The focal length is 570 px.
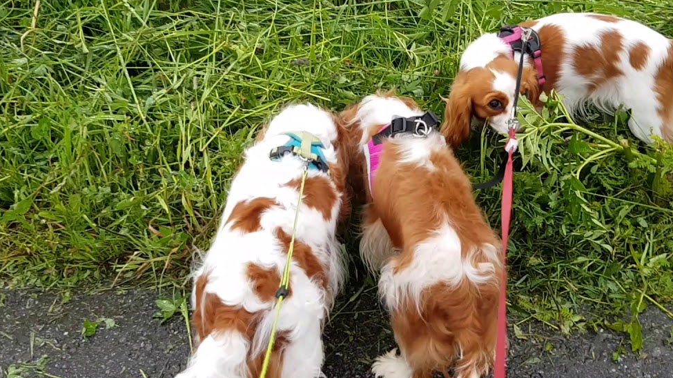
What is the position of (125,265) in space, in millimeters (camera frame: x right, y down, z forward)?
(-952, 346, 2589)

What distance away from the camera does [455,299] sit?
192cm

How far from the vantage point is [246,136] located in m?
2.96

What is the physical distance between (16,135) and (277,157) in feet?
5.32

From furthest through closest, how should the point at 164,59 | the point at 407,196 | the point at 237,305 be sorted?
the point at 164,59 → the point at 407,196 → the point at 237,305

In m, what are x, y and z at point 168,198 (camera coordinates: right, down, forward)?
(-0.81, 0.04, 2.77)

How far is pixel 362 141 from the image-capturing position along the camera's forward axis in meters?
2.60

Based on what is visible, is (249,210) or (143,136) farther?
(143,136)

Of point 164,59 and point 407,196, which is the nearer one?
point 407,196

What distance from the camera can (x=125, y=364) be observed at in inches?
90.3

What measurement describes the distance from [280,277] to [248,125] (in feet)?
4.59

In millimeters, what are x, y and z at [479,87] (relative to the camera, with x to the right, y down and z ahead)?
(709, -502, 2787)

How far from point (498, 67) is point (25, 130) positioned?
250 cm

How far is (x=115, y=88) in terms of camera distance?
317 centimetres

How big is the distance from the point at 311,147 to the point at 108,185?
116 cm

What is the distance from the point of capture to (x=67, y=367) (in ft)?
7.55

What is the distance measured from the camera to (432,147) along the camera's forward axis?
234 centimetres

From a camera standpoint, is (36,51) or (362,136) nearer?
(362,136)

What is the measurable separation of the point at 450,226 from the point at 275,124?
0.96 m

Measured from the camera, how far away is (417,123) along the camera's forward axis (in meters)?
2.40

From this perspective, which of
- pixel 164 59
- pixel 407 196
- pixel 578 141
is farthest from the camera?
pixel 164 59

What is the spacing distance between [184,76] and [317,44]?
79cm

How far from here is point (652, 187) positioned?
2720 millimetres
